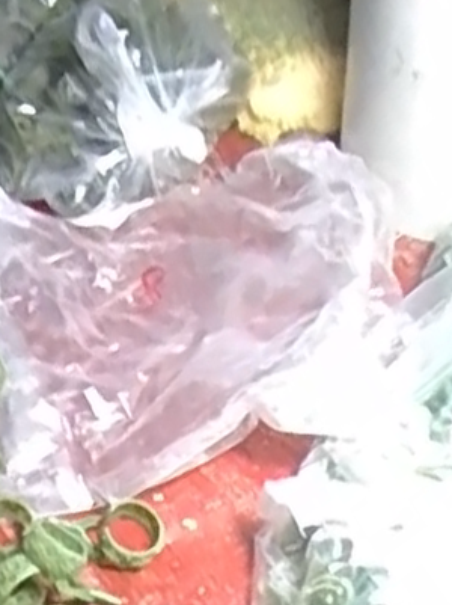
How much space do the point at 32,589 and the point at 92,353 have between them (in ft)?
0.343

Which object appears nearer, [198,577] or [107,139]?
[198,577]

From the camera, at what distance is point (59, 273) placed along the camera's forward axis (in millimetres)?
418

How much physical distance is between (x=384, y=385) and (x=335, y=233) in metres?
0.070

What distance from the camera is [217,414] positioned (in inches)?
13.23

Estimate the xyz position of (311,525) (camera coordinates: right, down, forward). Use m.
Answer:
(0.027, 0.070, 0.313)

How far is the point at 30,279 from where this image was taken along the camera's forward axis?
1.328 feet

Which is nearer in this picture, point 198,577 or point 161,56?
point 198,577

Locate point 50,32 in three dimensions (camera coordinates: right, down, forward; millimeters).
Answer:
(-74, -112, 436)

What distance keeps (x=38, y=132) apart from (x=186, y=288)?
0.093 metres

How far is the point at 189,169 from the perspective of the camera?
0.451m

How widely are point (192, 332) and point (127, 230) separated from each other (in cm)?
6.3

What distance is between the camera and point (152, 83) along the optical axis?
1.421 feet

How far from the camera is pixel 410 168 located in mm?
427

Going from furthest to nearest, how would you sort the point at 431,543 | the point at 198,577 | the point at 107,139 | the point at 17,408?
the point at 107,139 → the point at 17,408 → the point at 198,577 → the point at 431,543

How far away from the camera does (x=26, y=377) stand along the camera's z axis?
37.3 cm

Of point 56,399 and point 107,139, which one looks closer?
point 56,399

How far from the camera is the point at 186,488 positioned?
36.0 cm

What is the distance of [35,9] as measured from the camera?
0.450 meters

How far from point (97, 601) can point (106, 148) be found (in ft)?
0.636

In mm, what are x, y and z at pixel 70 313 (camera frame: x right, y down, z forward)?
(-62, 4, 402)

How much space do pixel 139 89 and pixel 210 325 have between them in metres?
0.099

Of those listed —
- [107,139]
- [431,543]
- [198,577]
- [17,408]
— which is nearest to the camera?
[431,543]
